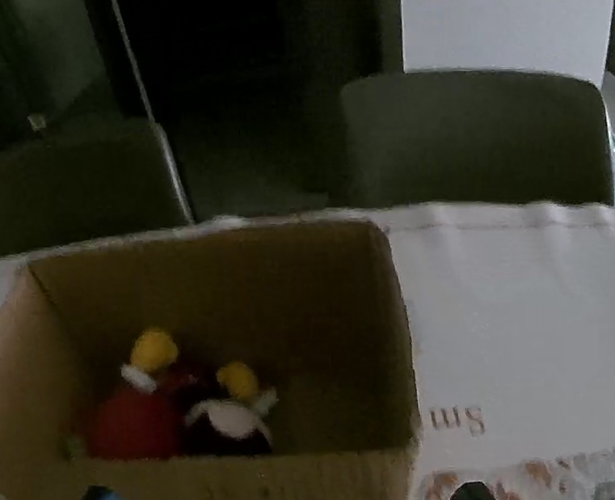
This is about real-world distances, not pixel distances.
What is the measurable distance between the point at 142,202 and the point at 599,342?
0.489 meters

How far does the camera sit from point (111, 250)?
28.6 centimetres

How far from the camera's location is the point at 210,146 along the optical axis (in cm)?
157.7

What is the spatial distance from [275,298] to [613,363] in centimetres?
28.9

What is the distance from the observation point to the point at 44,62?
1.291 meters

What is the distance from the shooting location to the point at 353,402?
0.344 m

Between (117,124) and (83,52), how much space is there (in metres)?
0.978

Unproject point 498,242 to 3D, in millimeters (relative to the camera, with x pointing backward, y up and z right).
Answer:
(-477, 14, 190)

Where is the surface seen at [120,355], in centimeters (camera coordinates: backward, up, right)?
(-34.7, -7.5, -13.9)

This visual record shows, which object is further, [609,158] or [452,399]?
[609,158]

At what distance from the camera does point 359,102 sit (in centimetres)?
54.1

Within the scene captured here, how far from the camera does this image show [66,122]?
4.734 ft

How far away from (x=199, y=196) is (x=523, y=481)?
1542mm

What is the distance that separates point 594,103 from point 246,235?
1.671 ft

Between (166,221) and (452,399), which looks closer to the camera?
(452,399)

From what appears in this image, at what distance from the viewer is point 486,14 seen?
1125mm

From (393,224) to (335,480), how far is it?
1.172 ft

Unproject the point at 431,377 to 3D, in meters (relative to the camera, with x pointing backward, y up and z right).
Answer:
(-0.370, -0.096, 0.098)

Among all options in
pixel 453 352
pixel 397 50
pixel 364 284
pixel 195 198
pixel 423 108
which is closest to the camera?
pixel 364 284

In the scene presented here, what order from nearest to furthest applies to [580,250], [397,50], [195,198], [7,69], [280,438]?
[280,438] < [580,250] < [397,50] < [7,69] < [195,198]

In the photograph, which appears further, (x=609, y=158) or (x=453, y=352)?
(x=609, y=158)

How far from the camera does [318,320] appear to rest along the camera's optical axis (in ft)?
1.072

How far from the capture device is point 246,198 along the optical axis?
1.730m
